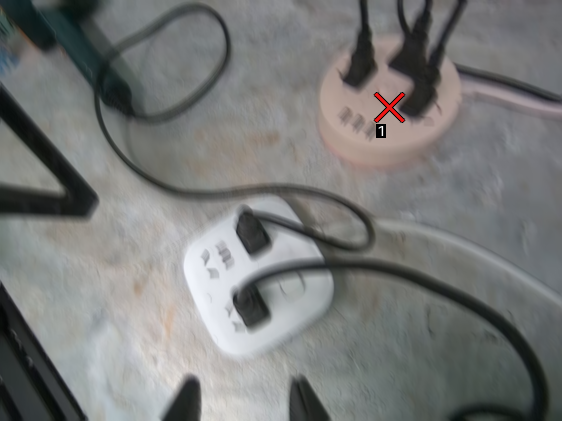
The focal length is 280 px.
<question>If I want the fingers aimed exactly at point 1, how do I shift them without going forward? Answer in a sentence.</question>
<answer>Shift 11.9 cm to the right and 7.1 cm up.</answer>
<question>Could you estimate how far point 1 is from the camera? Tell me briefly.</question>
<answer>23.0 cm, roughly.</answer>
